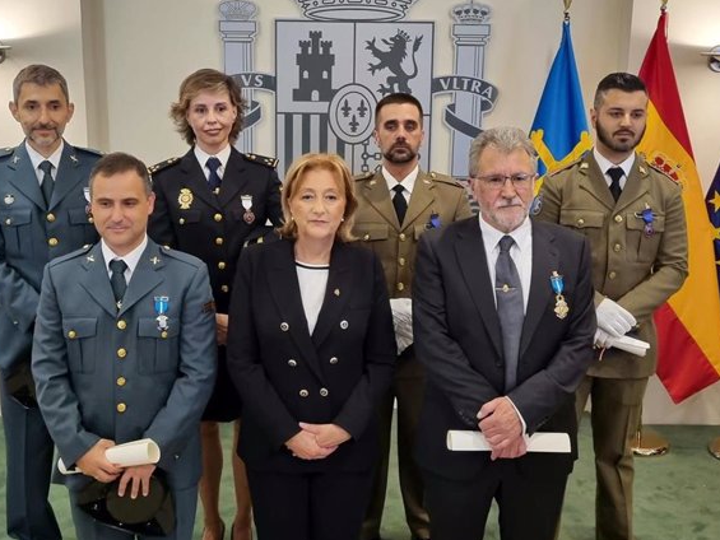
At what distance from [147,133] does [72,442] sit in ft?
8.68

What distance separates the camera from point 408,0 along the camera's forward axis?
413 centimetres

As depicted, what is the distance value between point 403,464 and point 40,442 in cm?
135

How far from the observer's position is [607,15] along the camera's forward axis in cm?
419

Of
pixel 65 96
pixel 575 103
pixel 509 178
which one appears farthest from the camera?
pixel 575 103

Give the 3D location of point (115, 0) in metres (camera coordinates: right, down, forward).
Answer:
(-1.39, -1.53, 4.11)

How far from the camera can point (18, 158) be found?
253 cm

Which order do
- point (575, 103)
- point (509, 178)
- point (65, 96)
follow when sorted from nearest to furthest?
point (509, 178) → point (65, 96) → point (575, 103)

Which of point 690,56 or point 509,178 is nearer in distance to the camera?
point 509,178

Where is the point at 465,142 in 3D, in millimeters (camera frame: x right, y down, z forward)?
(615, -746, 4303)

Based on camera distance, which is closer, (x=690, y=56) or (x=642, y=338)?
(x=642, y=338)

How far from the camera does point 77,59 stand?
393 centimetres

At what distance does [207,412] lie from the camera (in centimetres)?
257

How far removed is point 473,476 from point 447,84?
2.68 meters

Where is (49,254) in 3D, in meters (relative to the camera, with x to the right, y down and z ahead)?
(-1.07, -0.05, 2.51)

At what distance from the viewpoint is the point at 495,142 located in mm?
2089

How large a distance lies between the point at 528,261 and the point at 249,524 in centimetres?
147

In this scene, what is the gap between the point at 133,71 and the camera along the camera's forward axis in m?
4.20

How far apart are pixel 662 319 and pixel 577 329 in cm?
203

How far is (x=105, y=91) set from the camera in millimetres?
4218

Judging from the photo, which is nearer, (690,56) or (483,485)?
(483,485)

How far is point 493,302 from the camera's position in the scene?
2.08 meters

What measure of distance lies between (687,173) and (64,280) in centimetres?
310
